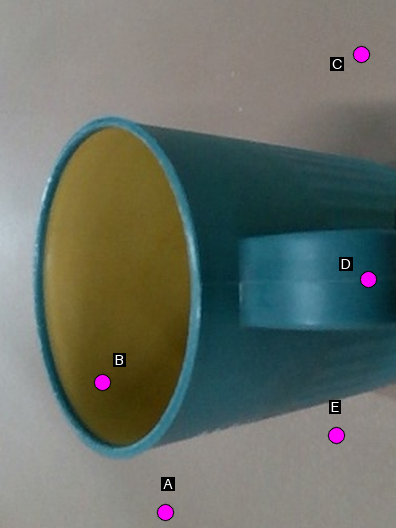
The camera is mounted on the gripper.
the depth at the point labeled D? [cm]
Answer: 11 centimetres
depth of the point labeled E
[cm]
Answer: 21 centimetres
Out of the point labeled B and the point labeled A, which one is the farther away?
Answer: The point labeled A
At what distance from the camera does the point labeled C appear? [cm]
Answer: 22 centimetres
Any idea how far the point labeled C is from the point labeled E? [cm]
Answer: 13 centimetres
